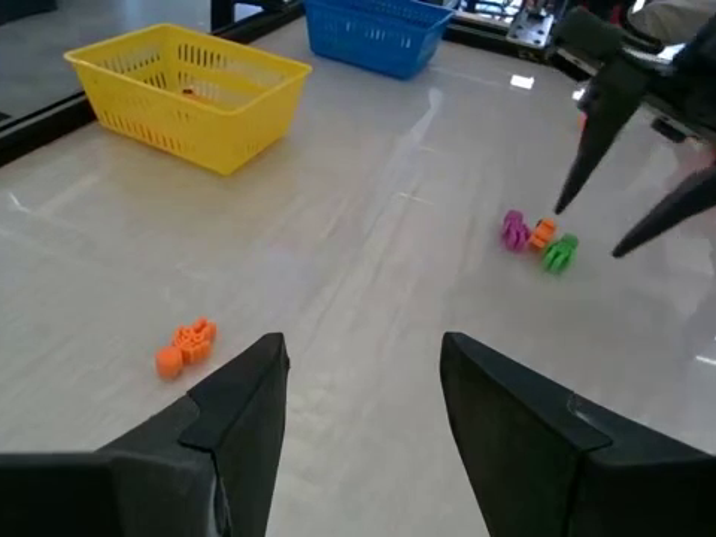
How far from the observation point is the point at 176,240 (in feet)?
0.97

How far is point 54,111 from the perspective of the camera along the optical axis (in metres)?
0.36

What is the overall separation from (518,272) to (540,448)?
28.3 centimetres

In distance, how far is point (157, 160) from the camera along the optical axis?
36.1cm

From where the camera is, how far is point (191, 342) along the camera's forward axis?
0.756ft

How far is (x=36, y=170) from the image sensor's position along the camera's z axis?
32.4 cm

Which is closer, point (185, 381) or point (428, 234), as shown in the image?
point (185, 381)

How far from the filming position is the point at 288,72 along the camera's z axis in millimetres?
390

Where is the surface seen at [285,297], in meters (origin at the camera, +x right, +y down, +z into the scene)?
(-0.043, 0.017, 0.278)

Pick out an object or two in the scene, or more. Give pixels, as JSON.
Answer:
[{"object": "yellow basket", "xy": [193, 96]}]

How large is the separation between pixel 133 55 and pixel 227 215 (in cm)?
18.4

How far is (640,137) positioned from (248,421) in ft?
2.05

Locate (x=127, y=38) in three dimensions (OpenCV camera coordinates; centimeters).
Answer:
(-19.0, -19.0, 38.1)

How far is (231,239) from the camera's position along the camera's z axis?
308 mm

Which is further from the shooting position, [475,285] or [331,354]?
[475,285]

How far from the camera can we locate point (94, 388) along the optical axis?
209mm

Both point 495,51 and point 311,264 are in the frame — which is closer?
point 311,264

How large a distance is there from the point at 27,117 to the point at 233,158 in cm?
16.2
